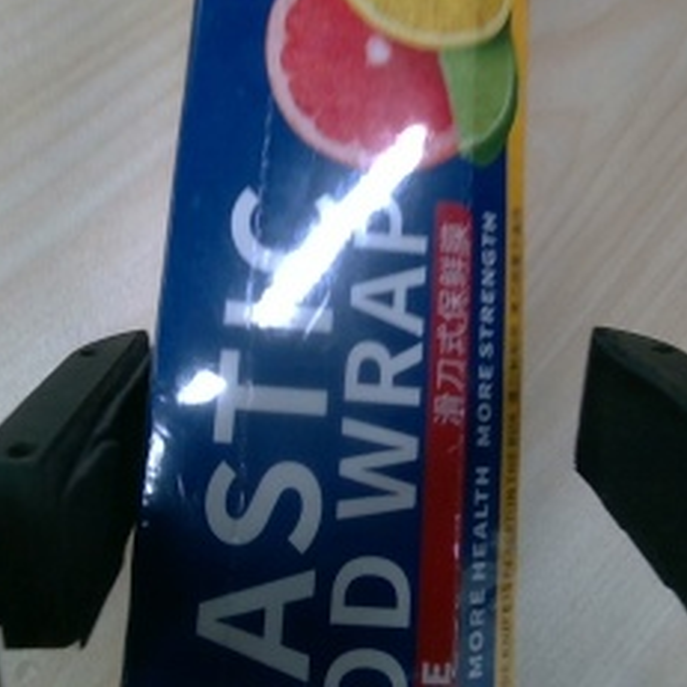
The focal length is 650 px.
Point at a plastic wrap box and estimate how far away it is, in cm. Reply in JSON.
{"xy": [346, 343], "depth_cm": 8.1}
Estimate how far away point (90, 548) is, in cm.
7.1
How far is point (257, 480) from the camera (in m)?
0.078
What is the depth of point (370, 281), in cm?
8.3
